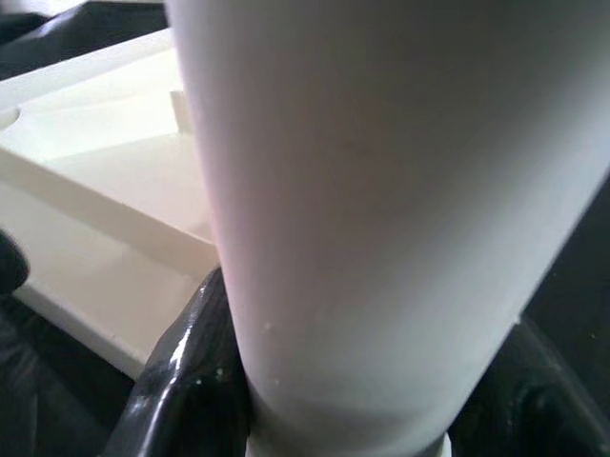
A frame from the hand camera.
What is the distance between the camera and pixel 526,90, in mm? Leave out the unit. 43
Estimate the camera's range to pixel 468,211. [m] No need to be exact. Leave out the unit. 0.05
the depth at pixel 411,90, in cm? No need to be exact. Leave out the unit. 4
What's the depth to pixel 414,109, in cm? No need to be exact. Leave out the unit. 4
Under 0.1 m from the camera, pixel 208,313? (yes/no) Yes
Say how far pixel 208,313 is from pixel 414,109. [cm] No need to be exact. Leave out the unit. 4
